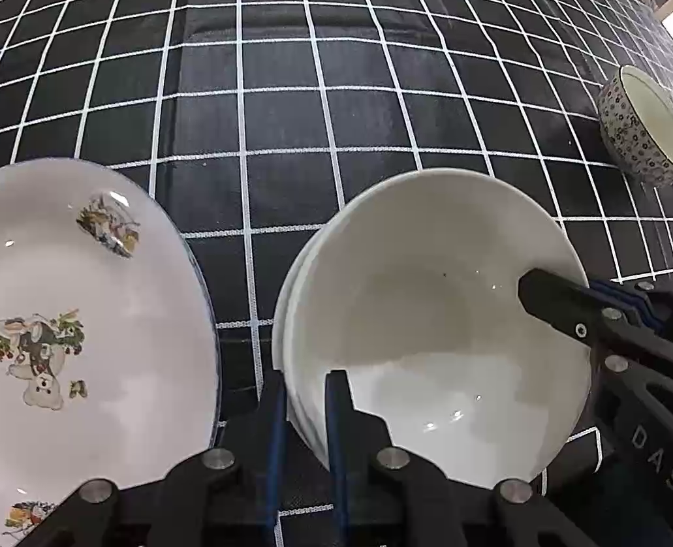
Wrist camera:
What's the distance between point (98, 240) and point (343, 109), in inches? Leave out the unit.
6.2
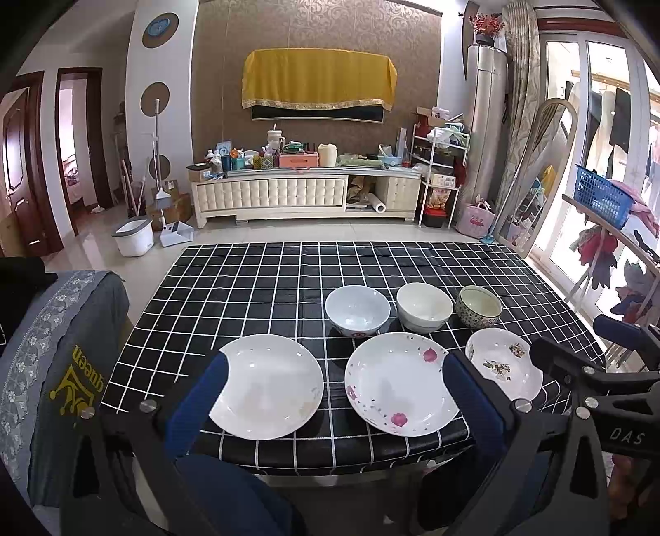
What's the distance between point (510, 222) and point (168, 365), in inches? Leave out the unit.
98.1
